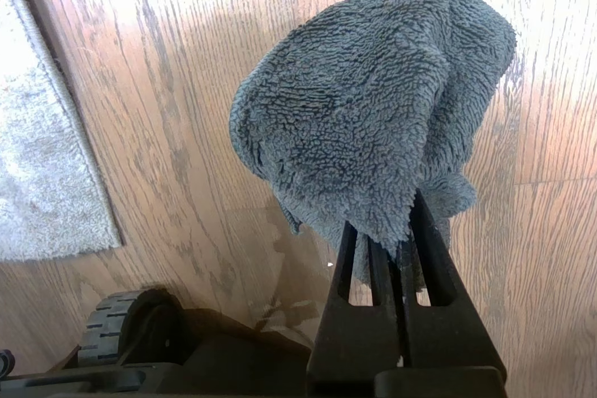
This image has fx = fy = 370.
The estimated width of the wheel at (140,313) is 3.0 in.
At its longest, the wheel at (140,313) measures roughly 4.6 in.
The distance separating the wheel at (140,313) and the cloth at (51,211) is roughly 6.6 in.
